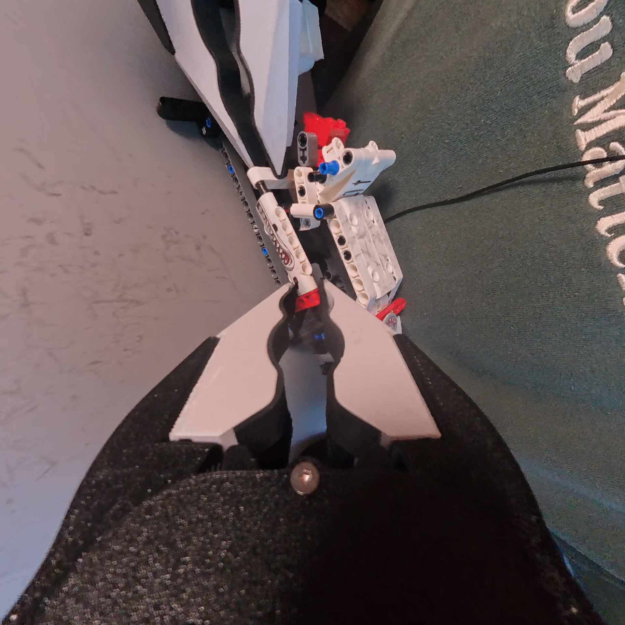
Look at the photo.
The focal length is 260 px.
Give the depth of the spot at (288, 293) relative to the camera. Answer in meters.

0.123 m

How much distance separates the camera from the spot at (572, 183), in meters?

0.103 m

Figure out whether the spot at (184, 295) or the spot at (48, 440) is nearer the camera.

the spot at (48, 440)

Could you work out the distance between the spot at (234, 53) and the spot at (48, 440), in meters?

0.203 m

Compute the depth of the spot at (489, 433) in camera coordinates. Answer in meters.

0.064 m

